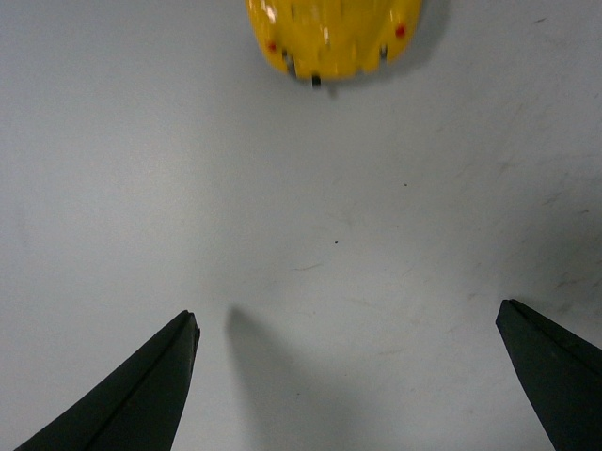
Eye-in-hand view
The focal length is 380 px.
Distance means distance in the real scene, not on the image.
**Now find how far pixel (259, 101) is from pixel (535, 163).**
Estimated: 2.9 inches.

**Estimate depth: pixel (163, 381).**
3.1 inches, roughly.

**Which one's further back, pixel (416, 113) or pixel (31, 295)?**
It's pixel (31, 295).

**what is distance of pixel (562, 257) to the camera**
Roughly 4.0 inches.

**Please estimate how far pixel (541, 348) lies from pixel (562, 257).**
About 1.2 inches apart.

